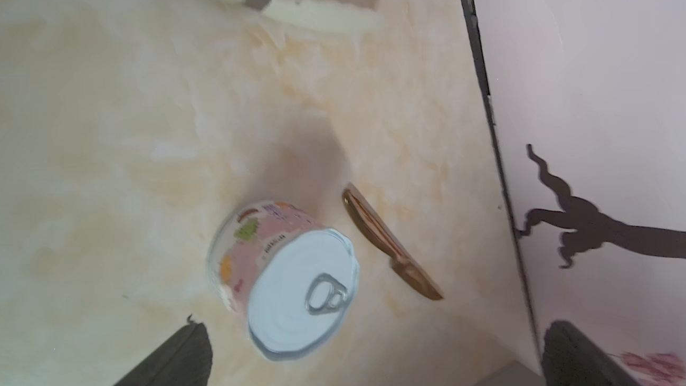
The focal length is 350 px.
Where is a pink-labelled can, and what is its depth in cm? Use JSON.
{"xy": [285, 269], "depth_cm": 19.8}
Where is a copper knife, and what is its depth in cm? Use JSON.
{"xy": [362, 214], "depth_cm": 30.9}
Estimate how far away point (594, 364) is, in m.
0.076
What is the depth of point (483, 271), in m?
0.492
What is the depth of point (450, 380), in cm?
48.3
